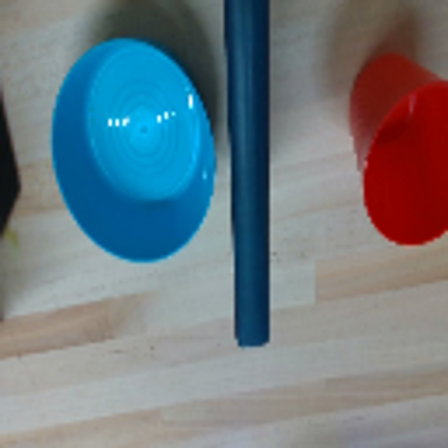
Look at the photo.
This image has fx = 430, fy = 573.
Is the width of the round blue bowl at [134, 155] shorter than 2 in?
nope
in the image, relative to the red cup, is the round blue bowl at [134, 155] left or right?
left
